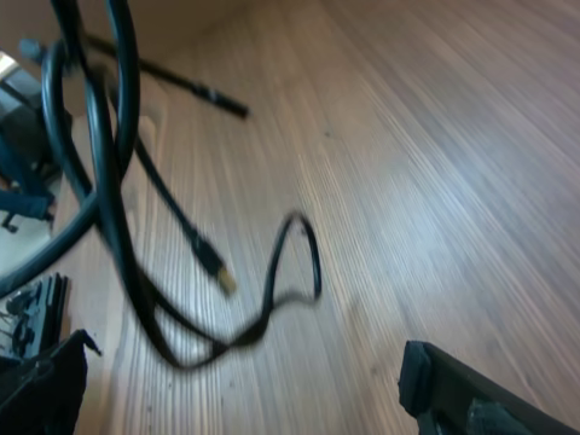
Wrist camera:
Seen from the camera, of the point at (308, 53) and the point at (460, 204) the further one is the point at (308, 53).
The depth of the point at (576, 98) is 337 mm.
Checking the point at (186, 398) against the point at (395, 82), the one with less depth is the point at (186, 398).
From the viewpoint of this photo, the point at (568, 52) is 360 mm away.
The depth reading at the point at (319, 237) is 374 mm.
